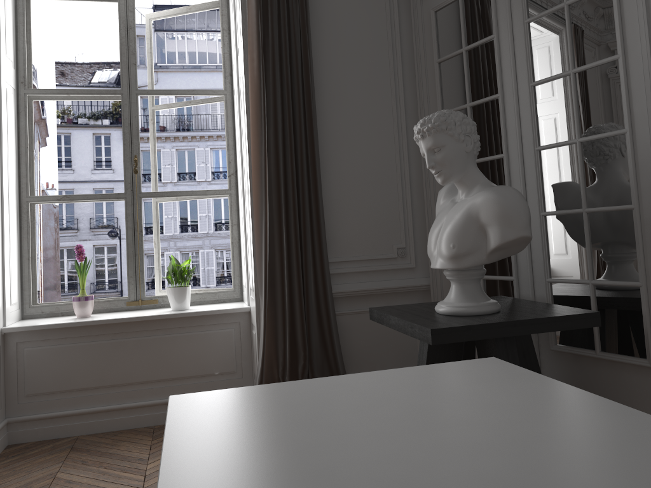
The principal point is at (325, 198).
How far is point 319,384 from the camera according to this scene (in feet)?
4.65

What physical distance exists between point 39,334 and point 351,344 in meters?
1.91

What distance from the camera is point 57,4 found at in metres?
6.55

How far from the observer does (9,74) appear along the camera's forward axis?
3.65 metres

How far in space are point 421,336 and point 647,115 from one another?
4.39 ft

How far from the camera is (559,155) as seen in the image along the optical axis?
275cm

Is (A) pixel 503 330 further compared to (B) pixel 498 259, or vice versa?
(B) pixel 498 259

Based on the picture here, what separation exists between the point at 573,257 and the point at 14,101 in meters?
3.56

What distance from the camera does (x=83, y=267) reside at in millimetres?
3626

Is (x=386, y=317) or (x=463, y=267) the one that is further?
(x=386, y=317)

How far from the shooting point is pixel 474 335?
2165mm

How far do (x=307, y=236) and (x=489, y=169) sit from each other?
112 cm

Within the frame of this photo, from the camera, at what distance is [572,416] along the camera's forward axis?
108 centimetres

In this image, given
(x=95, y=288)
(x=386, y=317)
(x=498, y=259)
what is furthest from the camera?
(x=95, y=288)

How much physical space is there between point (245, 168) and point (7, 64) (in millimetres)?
1669

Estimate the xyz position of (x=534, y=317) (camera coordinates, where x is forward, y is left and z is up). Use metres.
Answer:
(2.26, -0.84, -0.48)

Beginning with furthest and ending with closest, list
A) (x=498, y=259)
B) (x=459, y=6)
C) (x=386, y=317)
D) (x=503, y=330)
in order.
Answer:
(x=459, y=6), (x=386, y=317), (x=498, y=259), (x=503, y=330)

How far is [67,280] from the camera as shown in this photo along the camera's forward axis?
20.8ft

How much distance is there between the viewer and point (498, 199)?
2304 mm

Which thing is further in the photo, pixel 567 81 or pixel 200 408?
pixel 567 81

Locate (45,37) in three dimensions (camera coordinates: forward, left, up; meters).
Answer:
(6.47, 3.22, 1.85)

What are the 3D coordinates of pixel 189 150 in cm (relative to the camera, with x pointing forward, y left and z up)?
(686, 166, 59)

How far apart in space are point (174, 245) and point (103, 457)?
3.85 meters
